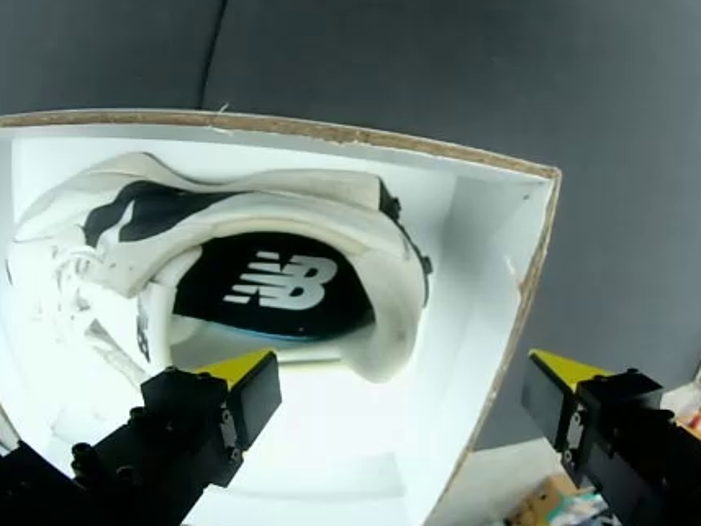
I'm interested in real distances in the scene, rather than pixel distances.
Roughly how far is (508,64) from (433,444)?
0.274 m

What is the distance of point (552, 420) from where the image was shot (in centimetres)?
8.0

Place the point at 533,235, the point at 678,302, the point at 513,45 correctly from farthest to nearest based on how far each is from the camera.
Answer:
the point at 678,302, the point at 513,45, the point at 533,235

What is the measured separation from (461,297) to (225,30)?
22.1 centimetres

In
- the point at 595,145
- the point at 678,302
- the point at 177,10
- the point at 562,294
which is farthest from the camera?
the point at 678,302

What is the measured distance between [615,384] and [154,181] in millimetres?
242

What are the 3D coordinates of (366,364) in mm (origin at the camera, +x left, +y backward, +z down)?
(-6, -140, 42)

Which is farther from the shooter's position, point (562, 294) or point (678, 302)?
point (678, 302)

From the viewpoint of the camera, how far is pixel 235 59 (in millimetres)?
178

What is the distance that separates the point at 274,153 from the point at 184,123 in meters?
0.100

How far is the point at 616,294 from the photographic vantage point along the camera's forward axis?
0.277m

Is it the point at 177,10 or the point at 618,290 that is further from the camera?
the point at 618,290

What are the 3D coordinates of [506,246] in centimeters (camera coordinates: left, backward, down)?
(-7.2, -14.8, -0.7)

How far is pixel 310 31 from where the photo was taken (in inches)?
6.92

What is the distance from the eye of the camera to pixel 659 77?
19.3cm

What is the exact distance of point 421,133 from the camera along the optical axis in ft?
0.674

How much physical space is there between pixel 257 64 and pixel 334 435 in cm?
30.1

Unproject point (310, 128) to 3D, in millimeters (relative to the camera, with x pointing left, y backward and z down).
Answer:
(14, -105, -43)

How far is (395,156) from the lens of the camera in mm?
123

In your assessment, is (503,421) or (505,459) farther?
(505,459)

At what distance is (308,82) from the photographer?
0.618 ft

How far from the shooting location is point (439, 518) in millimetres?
1860

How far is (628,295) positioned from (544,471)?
233.4cm
